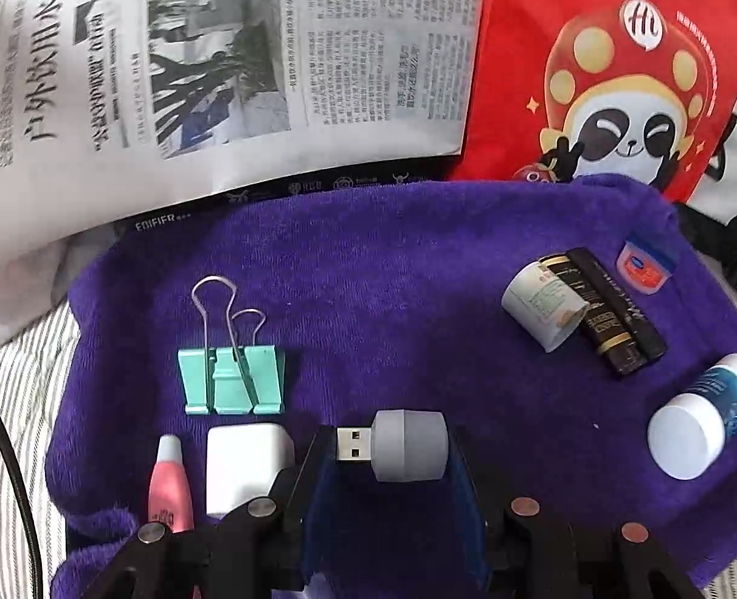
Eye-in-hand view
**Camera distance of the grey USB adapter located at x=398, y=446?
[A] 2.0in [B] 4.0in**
[B] 4.0in

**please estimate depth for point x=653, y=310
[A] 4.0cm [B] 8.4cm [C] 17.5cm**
[C] 17.5cm

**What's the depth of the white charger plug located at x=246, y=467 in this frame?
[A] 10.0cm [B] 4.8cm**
[A] 10.0cm

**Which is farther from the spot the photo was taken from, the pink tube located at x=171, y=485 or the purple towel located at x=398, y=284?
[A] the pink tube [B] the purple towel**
[B] the purple towel

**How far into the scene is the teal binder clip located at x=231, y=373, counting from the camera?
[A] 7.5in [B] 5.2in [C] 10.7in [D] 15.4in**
[B] 5.2in

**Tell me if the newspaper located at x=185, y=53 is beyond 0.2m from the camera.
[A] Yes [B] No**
[B] No

